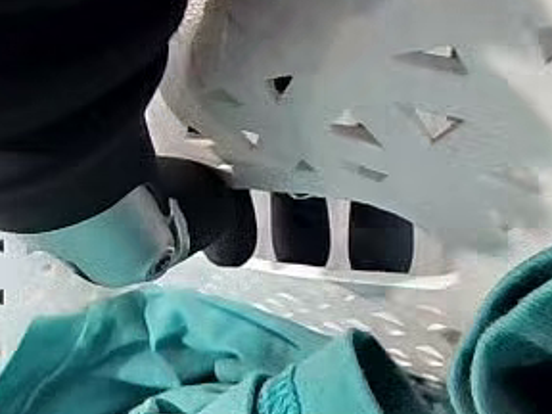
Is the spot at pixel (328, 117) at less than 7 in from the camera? yes
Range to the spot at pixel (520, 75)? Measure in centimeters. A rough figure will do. 6 cm
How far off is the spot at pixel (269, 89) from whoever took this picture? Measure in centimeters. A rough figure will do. 8 cm
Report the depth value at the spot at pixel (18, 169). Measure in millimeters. 75 mm
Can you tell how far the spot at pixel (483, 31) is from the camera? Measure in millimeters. 57 mm
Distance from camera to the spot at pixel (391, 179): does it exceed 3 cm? yes
